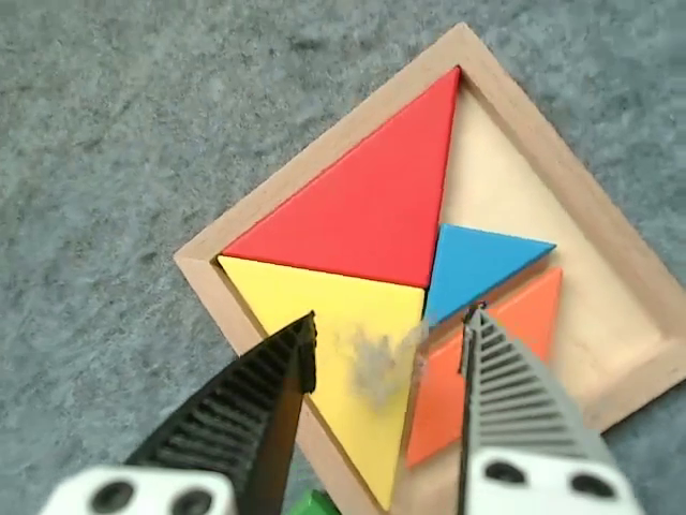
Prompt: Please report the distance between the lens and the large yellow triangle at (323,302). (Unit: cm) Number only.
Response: 15.3

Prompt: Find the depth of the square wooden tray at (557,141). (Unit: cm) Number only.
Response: 14.4

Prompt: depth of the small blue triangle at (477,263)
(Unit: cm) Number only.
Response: 14.6

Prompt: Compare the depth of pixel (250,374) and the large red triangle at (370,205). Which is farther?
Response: large red triangle at (370,205)

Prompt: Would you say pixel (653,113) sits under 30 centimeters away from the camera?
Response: Yes.

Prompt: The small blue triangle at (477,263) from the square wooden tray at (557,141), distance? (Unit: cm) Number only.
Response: 4.3

